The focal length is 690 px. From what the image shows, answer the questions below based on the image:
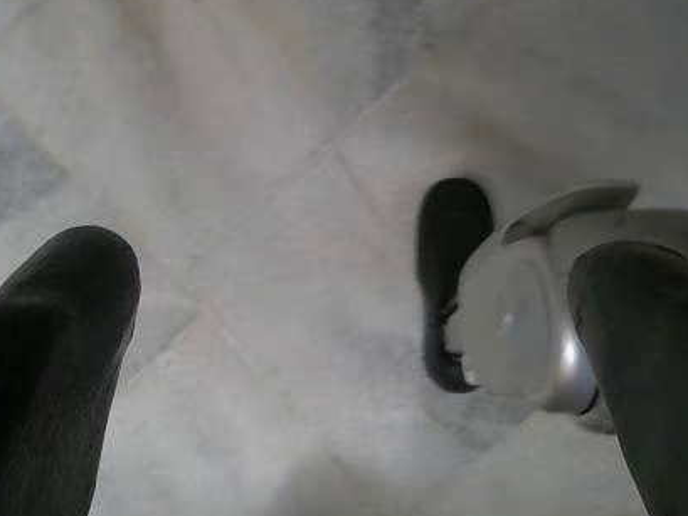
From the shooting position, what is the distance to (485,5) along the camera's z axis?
59.4 cm

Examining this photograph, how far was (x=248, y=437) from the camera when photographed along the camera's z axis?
63.4 centimetres

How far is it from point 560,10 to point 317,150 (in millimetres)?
245

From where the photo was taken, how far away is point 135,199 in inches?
23.79

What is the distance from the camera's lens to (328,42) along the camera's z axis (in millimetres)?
593

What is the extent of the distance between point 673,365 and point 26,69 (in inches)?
24.71

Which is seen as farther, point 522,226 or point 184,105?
point 184,105

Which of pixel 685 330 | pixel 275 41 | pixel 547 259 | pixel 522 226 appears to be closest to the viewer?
pixel 685 330

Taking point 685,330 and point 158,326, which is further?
point 158,326

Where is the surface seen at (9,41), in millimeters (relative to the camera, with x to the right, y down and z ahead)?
(-297, -193, 585)

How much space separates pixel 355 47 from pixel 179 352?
1.035 feet

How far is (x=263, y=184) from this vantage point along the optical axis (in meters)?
0.61

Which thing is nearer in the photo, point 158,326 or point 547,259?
point 547,259

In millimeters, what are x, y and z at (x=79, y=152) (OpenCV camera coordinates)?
(-236, -95, 598)

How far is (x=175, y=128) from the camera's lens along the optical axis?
59.8 centimetres

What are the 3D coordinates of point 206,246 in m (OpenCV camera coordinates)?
(-0.124, -0.011, 0.612)

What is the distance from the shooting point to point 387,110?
603mm

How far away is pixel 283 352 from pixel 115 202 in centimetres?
20.3

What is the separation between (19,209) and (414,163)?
14.08 inches

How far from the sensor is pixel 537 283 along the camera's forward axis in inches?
11.16

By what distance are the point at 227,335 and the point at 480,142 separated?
285 millimetres

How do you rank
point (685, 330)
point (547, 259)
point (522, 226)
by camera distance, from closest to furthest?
point (685, 330) < point (547, 259) < point (522, 226)

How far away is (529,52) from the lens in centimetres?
60.1
